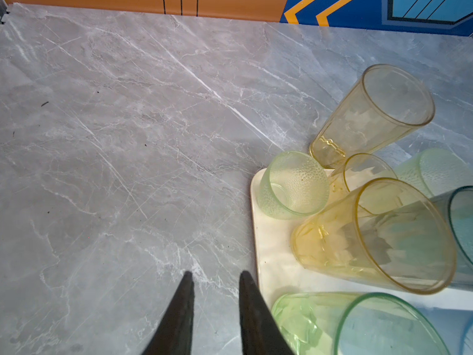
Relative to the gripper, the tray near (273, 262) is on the right.
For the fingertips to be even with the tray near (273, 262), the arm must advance 5.2 inches.
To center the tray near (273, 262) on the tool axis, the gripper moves 3.0 inches right and 5.7 inches down.
